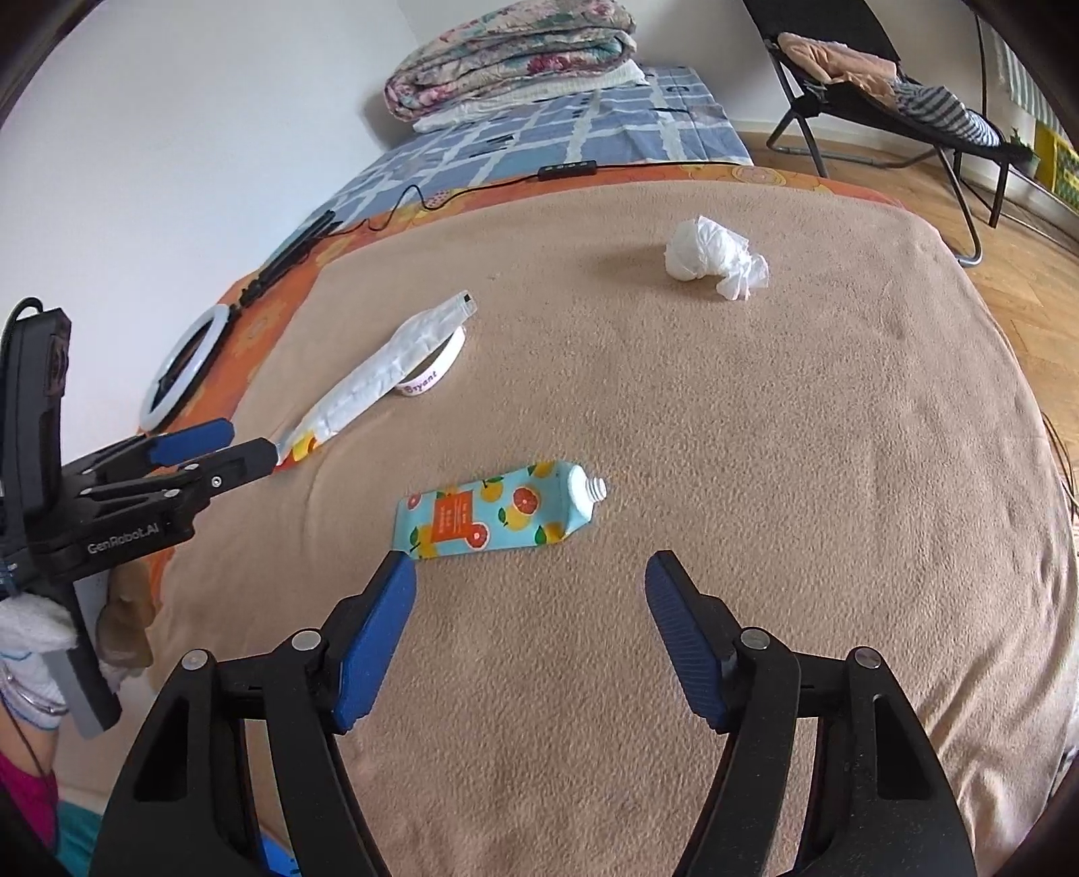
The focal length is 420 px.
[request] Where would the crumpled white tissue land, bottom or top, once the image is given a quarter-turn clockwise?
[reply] Bottom
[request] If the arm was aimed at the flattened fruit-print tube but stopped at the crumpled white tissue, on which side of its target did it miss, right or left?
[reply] Right
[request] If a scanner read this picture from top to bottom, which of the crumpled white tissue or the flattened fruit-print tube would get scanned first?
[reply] The crumpled white tissue
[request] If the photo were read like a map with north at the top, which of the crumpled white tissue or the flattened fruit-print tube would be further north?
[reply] The crumpled white tissue
